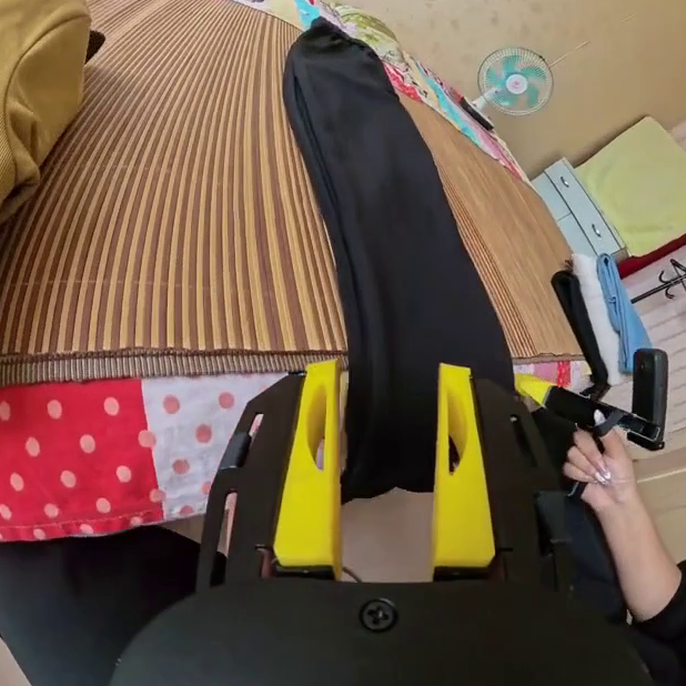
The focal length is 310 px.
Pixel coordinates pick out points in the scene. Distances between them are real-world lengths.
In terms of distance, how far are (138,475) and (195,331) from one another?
0.097 metres

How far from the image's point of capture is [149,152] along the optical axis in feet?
0.772

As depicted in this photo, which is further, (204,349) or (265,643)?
(204,349)

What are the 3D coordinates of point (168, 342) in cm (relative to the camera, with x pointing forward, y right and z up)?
(18.3, -11.0, 0.2)

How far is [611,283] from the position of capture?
26.82 inches

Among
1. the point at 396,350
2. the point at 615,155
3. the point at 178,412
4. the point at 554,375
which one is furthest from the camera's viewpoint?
the point at 615,155

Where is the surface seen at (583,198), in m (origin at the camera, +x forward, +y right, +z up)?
(1.858, 1.822, 1.207)

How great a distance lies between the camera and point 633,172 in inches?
62.11

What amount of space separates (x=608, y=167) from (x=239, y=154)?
2.941 meters

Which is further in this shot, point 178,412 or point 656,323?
point 656,323

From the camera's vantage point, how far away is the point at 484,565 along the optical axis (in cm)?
5.2

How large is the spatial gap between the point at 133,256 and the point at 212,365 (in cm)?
9.8

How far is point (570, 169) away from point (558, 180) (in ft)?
0.459

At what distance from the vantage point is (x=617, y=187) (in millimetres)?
1704

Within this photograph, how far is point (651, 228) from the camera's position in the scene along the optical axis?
1530 millimetres

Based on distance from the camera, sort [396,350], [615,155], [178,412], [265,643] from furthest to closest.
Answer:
[615,155], [396,350], [178,412], [265,643]

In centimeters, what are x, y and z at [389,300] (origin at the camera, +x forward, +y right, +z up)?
(29.2, 4.3, 4.0)

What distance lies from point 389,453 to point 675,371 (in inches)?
117.18

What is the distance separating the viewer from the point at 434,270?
1.178ft

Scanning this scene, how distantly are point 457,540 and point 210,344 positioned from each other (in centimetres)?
18.5

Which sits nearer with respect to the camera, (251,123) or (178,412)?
(178,412)

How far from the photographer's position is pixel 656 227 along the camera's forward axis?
58.71 inches

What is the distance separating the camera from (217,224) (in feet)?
0.800
